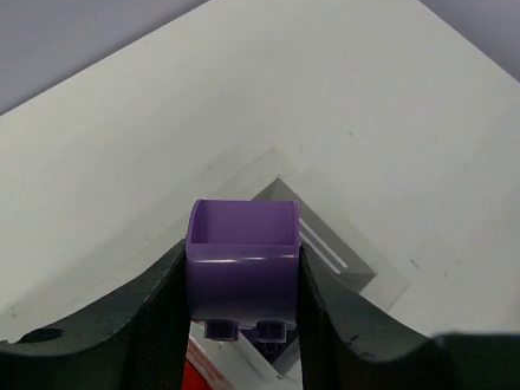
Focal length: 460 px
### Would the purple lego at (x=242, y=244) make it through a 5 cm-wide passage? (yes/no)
Yes.

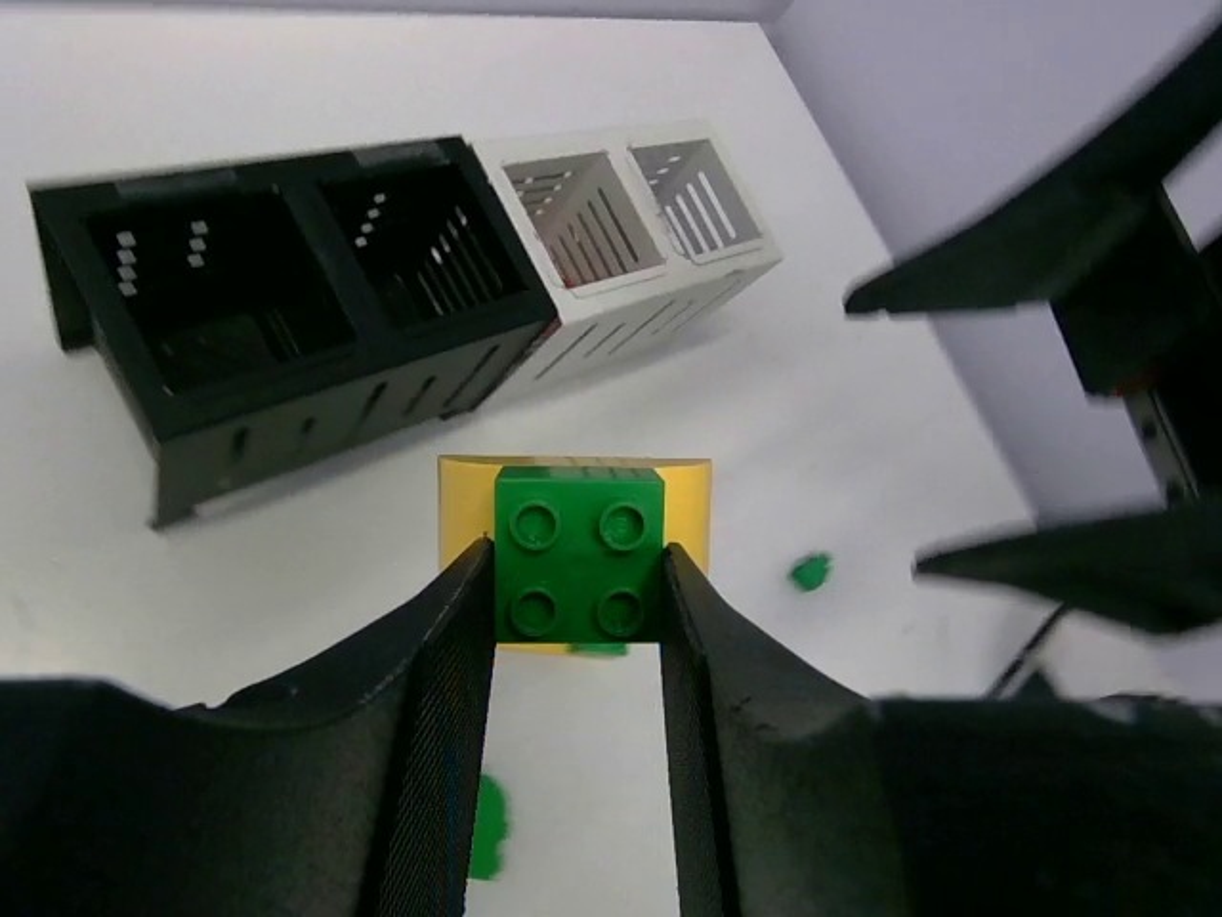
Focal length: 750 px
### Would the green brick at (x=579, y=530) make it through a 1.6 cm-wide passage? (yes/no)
No.

